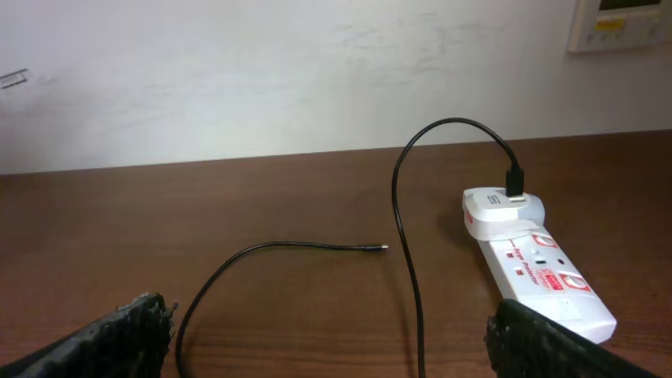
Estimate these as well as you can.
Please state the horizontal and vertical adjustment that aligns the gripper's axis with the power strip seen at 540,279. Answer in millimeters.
Go 172 millimeters right and 116 millimeters down.
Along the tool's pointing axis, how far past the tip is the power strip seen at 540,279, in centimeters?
Approximately 15.5 centimeters.
